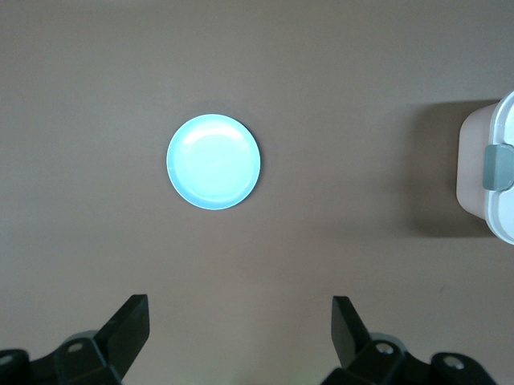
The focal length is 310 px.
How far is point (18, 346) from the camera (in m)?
0.72
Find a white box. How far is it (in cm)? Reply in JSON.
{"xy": [491, 178], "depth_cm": 43.6}
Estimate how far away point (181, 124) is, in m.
0.62
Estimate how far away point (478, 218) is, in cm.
59.6
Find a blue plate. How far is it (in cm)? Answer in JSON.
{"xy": [214, 161], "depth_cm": 61.6}
